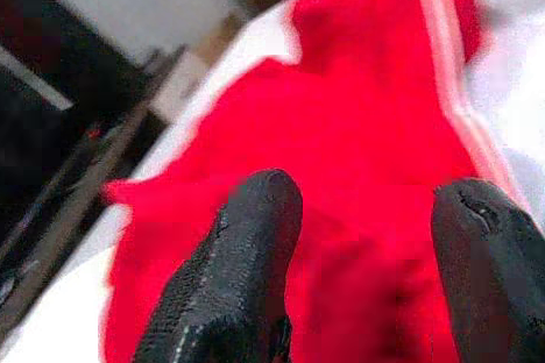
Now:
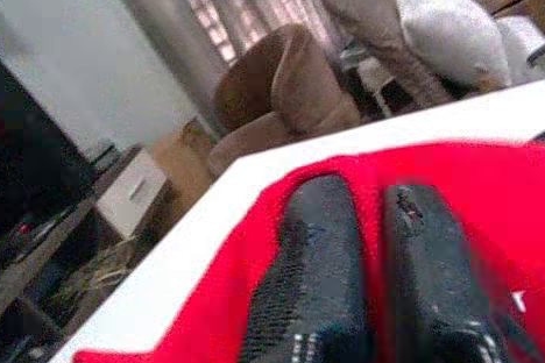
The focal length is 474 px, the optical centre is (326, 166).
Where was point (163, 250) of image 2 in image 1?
[181, 114]
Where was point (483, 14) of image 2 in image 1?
out of view
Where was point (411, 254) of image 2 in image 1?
on the gripper
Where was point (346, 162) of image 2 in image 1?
moved
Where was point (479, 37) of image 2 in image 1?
out of view
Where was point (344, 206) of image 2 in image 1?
on the gripper
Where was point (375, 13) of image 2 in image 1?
out of view
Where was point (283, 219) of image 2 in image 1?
on the gripper
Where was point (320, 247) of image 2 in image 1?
on the gripper
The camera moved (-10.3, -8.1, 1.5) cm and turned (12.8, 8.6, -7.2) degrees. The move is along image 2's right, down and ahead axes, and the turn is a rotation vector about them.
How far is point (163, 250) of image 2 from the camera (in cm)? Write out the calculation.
Same point in image 1: (181, 114)
Lens distortion: small
With the camera's turn undone = (181, 114) rotated by (-12.8, -8.6, 7.2) degrees = (101, 197)
Parallax in x = 101 − 163 = -62 px
Pixels from centre = 101 − 326 = -225 px
Depth = (focal length × move right − pixels from centre × move ahead) ÷ parallax = (474 × (-10.3) − (-225) × 1.5) ÷ (-62) = (-4882.2 − (-337.5)) ÷ (-62) = -4544.7 ÷ (-62) = 73.3 cm
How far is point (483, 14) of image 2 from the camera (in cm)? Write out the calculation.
Same point in image 1: out of view, so can't triangulate
Depth ≈ 103.4 cm
